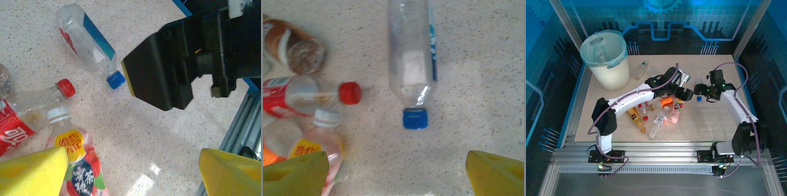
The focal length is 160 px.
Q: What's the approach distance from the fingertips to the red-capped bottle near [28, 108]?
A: 10.6 centimeters
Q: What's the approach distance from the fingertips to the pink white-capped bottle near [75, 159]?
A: 7.3 centimeters
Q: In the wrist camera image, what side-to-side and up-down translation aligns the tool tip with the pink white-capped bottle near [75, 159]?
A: Left by 7.1 centimeters / down by 8.6 centimeters
